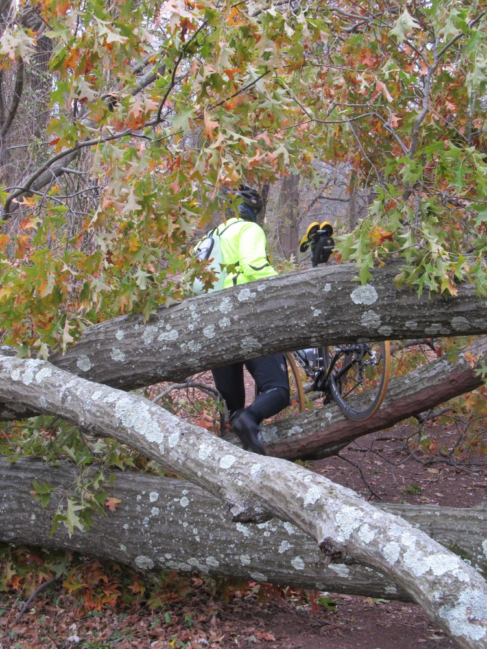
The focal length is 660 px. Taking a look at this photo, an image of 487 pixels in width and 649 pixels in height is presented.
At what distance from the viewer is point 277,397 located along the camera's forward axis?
174 inches

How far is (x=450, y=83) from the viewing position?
4.64 meters

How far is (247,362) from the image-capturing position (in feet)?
15.2

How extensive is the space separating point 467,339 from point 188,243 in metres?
2.54

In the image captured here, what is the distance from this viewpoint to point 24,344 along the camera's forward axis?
400 cm

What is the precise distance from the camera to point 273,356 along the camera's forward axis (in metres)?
4.57

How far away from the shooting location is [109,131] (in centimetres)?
349

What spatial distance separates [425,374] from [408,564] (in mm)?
3458

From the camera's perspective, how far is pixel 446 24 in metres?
3.55

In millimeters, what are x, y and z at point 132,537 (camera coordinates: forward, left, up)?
(3975, 663, -1272)

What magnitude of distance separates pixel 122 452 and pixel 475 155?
109 inches

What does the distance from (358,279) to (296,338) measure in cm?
48

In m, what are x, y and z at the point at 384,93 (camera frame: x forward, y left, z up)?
(4.37, -0.93, 1.52)

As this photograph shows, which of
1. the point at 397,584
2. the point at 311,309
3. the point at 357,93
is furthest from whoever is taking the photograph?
the point at 357,93

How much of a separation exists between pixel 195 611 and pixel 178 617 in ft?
0.40

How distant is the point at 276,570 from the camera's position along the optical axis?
364 centimetres

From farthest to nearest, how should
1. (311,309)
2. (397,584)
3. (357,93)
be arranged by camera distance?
(357,93) → (311,309) → (397,584)

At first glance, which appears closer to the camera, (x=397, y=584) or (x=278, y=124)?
(x=397, y=584)

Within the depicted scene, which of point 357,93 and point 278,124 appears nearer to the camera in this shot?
point 278,124

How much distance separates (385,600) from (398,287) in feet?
7.95

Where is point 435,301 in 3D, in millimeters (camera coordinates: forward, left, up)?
(3268, -947, 115)

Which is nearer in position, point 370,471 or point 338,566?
point 338,566

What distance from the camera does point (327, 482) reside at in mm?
2199
